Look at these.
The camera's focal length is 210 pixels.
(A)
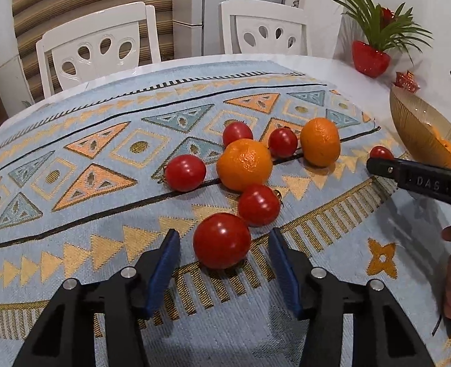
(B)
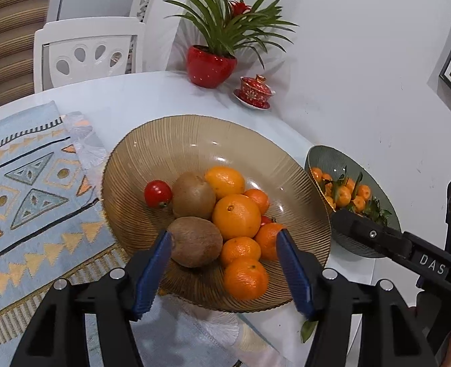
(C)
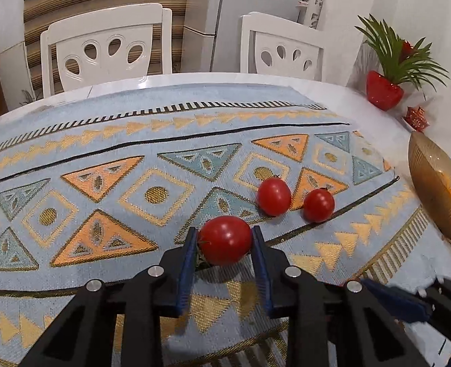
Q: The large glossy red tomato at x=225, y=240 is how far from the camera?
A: 10.7 cm
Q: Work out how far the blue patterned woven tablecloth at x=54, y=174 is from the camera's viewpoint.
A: 15.0 cm
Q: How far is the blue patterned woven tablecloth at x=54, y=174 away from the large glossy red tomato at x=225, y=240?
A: 17.4 cm
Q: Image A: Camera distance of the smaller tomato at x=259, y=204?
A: 13.2 cm
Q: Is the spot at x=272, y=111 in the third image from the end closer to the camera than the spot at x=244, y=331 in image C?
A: No
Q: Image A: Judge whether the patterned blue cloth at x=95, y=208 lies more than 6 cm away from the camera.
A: Yes
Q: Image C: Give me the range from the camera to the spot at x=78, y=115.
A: 22.5 cm
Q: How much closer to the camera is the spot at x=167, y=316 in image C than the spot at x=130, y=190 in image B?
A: 15.6 cm
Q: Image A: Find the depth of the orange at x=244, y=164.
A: 14.3 cm
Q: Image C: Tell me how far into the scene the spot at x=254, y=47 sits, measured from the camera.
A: 50.5 cm
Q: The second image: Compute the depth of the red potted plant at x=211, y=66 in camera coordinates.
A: 51.7 cm
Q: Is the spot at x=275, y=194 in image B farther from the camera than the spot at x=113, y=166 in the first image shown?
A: Yes
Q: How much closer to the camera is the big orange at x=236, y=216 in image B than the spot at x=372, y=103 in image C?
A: 34.5 cm
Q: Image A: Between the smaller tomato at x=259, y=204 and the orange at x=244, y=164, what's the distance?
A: 3.0 cm
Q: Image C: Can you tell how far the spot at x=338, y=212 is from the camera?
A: 17.9 cm
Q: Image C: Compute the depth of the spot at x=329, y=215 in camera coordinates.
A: 15.7 cm
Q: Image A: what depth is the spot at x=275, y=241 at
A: 10.5 cm
